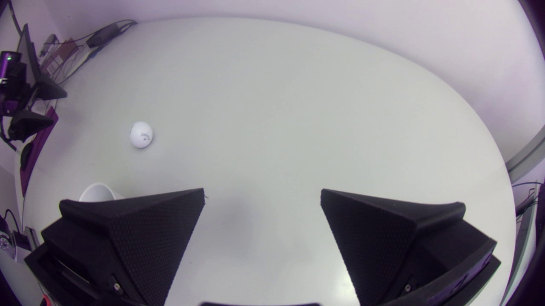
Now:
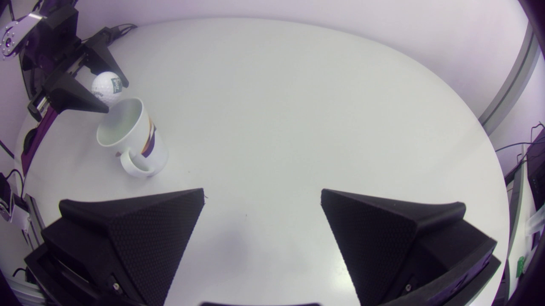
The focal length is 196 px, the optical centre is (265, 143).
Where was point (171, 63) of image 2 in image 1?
[166, 85]
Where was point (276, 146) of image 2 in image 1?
[298, 240]
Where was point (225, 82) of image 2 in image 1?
[233, 128]
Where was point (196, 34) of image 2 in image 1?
[199, 40]
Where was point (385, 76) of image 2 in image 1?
[429, 121]
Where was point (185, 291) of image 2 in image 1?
out of view
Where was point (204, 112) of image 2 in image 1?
[205, 178]
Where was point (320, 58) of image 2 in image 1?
[357, 90]
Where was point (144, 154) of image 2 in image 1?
hidden
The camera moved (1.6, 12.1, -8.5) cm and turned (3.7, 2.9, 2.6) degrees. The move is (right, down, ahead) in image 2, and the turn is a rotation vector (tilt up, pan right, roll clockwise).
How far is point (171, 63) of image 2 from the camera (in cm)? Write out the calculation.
Match in image 1: (166, 85)
Lens distortion: too large to triangulate
Depth by eye ~ 43.8 cm
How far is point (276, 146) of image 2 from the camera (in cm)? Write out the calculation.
Match in image 1: (298, 240)
Lens distortion: too large to triangulate
Depth by eye ~ 28.6 cm
